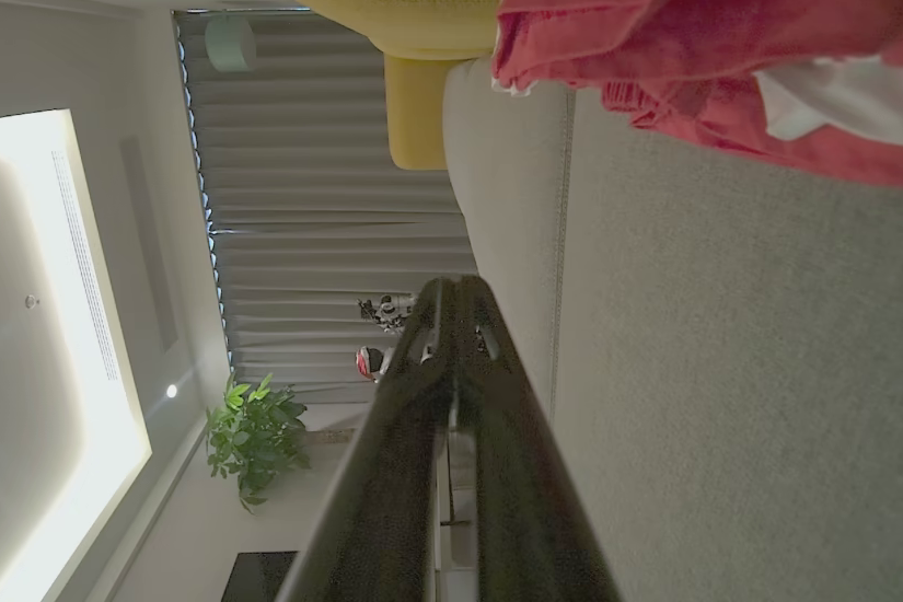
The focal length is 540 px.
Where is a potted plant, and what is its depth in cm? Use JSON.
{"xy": [255, 438], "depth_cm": 348.3}
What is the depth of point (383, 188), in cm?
391.4
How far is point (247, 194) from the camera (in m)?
3.879
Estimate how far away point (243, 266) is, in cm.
404.1
